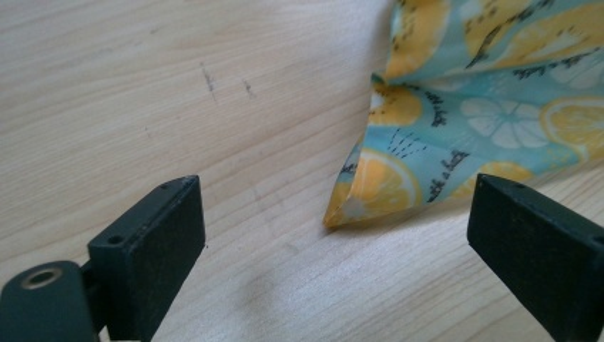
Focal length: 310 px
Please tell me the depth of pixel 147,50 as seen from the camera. 21.8cm
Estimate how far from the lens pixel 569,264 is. 6.3cm
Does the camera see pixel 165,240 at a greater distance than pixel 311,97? no
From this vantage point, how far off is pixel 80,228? 15.2cm
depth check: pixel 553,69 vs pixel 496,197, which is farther pixel 553,69
